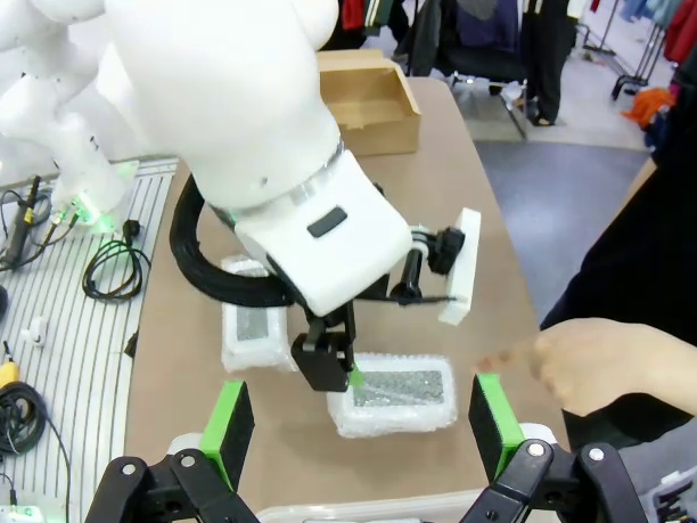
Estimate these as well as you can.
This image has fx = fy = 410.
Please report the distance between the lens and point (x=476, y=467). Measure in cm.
45.7 cm

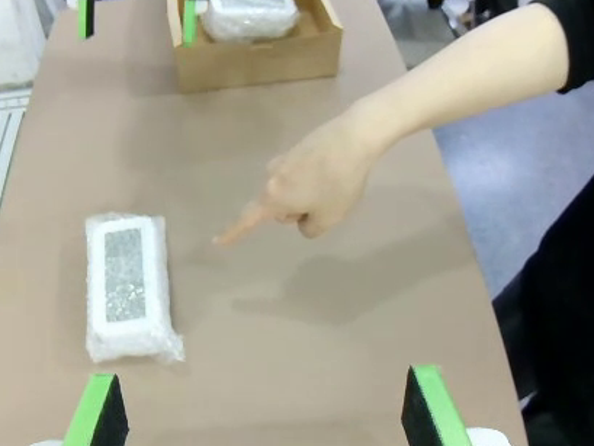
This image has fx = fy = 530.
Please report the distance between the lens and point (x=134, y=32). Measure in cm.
83.9 cm

